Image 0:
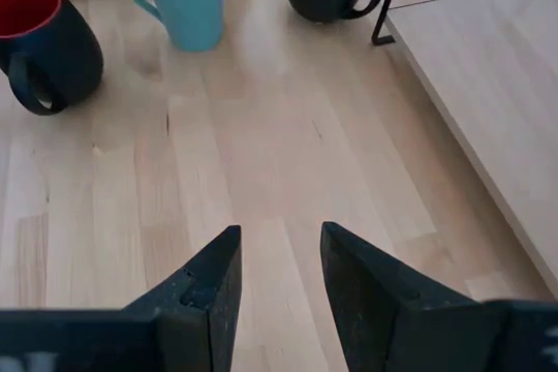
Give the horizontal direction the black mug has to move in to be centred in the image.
Right.
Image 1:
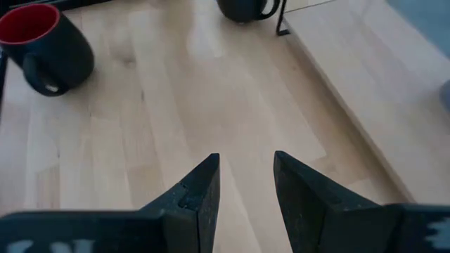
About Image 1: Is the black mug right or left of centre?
Left.
